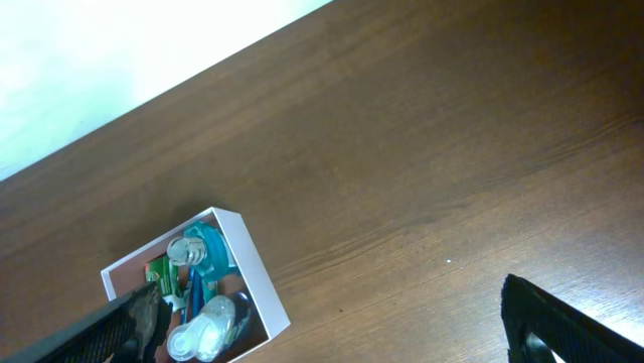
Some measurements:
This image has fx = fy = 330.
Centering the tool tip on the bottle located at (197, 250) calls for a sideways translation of 13.7 centimeters left.
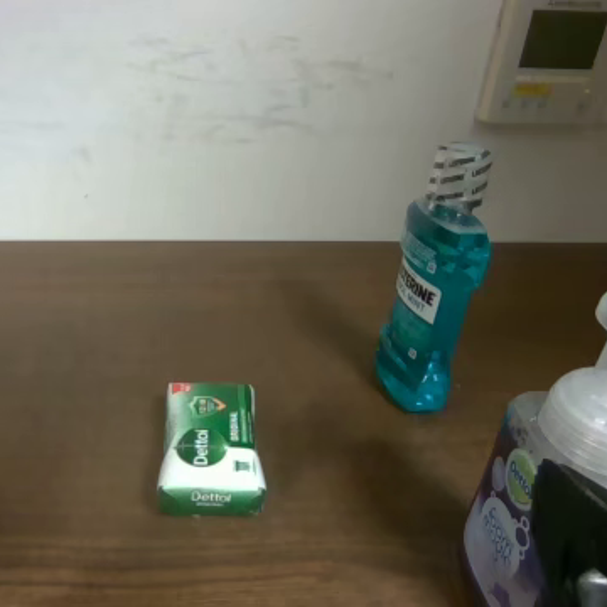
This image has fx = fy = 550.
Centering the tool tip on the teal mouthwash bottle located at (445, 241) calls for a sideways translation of 13.0 centimeters right.
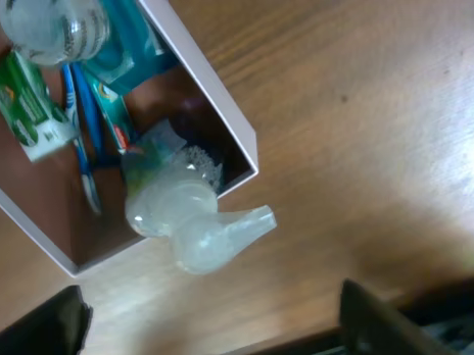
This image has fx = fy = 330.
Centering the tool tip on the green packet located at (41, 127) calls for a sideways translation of 14.0 centimeters left.
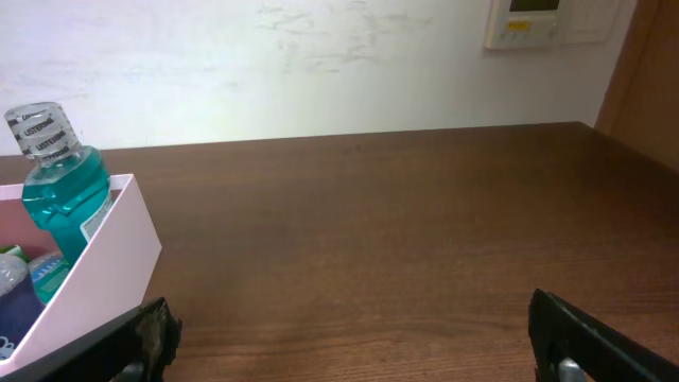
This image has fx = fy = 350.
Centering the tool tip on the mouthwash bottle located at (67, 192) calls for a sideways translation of 19.0 centimeters left.
